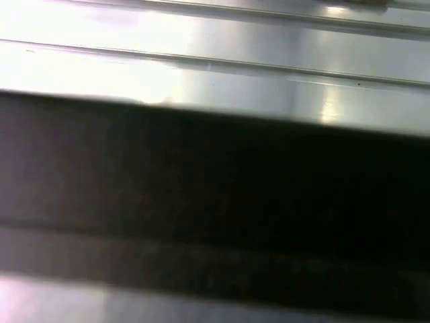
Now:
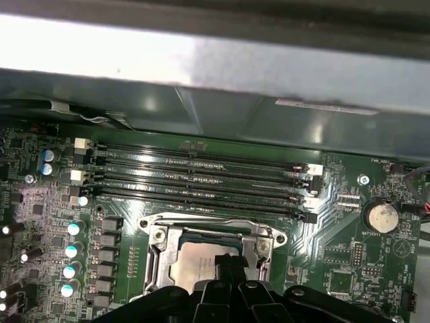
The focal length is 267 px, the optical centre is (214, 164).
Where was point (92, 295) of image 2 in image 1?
out of view
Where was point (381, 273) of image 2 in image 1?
out of view
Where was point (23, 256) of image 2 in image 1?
out of view
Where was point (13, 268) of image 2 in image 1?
out of view
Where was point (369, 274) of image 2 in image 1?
out of view
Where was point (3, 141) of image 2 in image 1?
out of view
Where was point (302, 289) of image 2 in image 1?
on the gripper
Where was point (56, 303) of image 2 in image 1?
out of view
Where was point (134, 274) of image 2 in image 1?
out of view
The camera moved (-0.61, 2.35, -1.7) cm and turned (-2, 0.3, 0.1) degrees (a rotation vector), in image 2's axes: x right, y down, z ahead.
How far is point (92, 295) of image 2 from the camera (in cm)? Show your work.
Same point in image 1: out of view, so can't triangulate
Depth by eye ≈ 18.4 cm
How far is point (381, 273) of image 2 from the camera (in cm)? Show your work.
Same point in image 1: out of view, so can't triangulate
Depth by eye ≈ 18.4 cm
